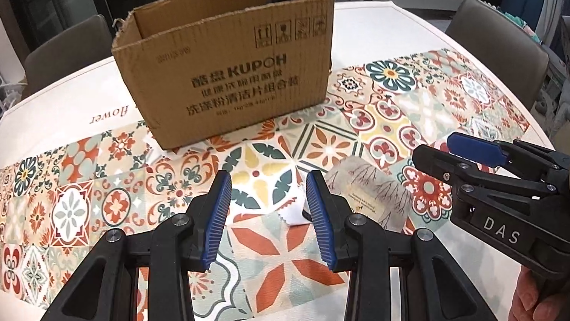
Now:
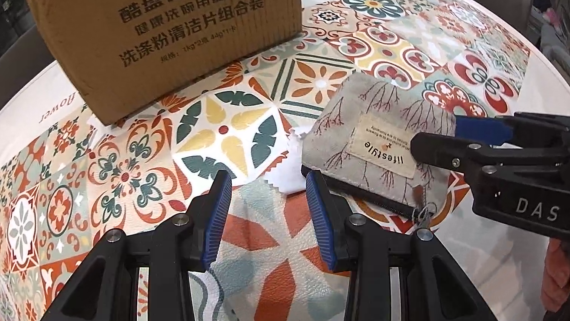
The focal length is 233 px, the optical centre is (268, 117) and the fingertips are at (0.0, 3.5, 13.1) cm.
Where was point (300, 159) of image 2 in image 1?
[303, 204]
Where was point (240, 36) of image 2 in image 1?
[277, 103]
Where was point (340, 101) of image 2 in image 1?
[335, 173]
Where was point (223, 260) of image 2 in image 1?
[243, 258]
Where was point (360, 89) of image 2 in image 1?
[351, 168]
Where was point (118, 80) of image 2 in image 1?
[181, 122]
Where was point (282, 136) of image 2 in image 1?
[295, 186]
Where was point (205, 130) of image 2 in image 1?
[242, 171]
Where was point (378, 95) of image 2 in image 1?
[362, 173]
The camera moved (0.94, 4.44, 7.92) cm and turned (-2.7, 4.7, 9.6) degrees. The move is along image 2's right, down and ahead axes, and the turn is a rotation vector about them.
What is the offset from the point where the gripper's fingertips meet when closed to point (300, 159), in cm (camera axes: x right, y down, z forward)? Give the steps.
Same point in image 1: (303, 204)
Lens distortion: too large to triangulate
Depth ≈ 14.9 cm
Right of the camera = (x - centre x) · depth / focal length = (300 - 268) · 14.9 / 233 = 2.0 cm
Down from the camera = (y - centre y) · depth / focal length = (159 - 117) · 14.9 / 233 = 2.7 cm
From the fingertips = (right, down, depth) - fingertips = (2.0, 2.7, 14.9) - (0.0, 3.5, 13.1) = (2.0, -0.8, 1.8) cm
Would closing now pinch that exact spot? no
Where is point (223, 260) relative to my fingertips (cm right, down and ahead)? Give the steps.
Same point in image 1: (243, 258)
Lens distortion: too large to triangulate
Depth ≈ 11.4 cm
Right of the camera ≈ -2.6 cm
Down from the camera ≈ 8.2 cm
From the fingertips = (right, down, depth) - fingertips = (-2.6, 8.2, 11.4) - (0.0, 3.5, 13.1) = (-2.6, 4.7, -1.7) cm
Would closing now pinch that exact spot? no
